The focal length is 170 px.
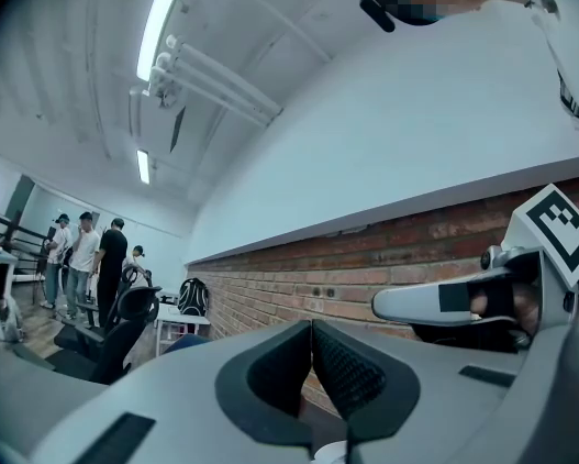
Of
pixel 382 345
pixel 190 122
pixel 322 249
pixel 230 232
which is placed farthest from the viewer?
pixel 190 122

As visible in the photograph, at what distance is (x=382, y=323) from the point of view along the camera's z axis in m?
0.41

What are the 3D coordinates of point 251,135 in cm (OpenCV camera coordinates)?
(-55.3, -133.7, 214.3)

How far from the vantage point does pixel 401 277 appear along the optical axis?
0.41 meters

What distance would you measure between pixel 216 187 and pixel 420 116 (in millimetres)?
2969

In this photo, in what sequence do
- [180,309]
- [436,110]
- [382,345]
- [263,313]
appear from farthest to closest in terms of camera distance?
[180,309]
[263,313]
[436,110]
[382,345]

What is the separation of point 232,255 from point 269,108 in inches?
58.57

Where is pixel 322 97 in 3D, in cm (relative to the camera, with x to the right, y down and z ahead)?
(19.9, -91.5, 93.8)

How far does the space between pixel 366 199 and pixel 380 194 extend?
45 millimetres

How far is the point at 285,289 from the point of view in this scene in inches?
31.45

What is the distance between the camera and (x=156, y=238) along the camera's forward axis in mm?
3515

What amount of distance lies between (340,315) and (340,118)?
86.5 centimetres

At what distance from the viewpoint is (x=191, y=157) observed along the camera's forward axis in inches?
104.98

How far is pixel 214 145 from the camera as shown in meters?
2.37

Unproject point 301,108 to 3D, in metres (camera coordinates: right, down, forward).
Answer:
(0.073, -0.960, 1.124)

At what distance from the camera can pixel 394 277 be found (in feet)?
1.41

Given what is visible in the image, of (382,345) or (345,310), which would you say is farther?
(345,310)

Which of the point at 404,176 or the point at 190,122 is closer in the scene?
the point at 404,176

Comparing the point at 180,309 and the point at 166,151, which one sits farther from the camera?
the point at 166,151

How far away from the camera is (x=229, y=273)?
1460mm

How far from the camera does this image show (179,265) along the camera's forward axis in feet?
12.14

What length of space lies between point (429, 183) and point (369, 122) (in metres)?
0.38

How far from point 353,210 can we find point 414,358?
1.498ft
